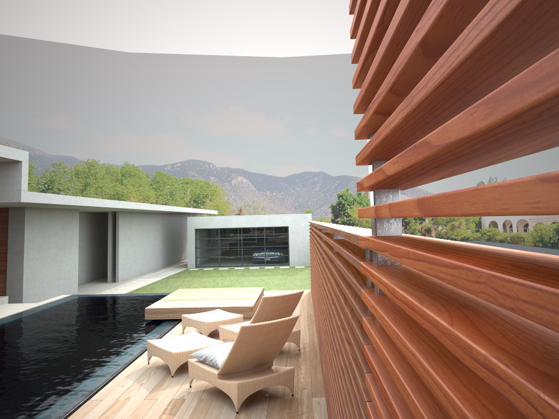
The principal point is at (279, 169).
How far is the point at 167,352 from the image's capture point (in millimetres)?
5723

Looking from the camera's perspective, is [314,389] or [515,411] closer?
[515,411]

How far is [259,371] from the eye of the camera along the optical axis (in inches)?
199

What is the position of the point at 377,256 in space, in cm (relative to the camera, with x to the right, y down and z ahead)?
(29, 26, 143)

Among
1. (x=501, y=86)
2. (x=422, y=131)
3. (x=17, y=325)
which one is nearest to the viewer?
(x=501, y=86)

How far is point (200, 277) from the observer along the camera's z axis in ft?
70.7

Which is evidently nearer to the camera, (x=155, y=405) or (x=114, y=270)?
(x=155, y=405)

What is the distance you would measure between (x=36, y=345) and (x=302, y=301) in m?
5.26

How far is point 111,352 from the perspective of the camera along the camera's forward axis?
6844mm

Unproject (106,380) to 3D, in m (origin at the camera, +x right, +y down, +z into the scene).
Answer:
(-2.01, 2.46, 5.60)

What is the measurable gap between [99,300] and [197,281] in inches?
338

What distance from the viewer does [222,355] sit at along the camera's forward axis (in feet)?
16.4

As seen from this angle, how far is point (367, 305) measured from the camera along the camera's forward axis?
1395mm

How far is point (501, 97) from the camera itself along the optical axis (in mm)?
434

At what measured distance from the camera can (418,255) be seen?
2.51 ft

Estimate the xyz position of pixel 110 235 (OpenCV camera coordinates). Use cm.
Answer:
(-717, 282, 2046)

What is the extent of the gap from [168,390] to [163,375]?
538 millimetres

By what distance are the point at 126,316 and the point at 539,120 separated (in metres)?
10.0

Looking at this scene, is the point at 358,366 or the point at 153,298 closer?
the point at 358,366

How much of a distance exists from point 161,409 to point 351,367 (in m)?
3.43

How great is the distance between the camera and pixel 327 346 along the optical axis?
411cm

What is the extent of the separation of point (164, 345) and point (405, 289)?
5.72 metres

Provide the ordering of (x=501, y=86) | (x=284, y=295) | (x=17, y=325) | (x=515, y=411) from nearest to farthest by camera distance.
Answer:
(x=501, y=86), (x=515, y=411), (x=284, y=295), (x=17, y=325)
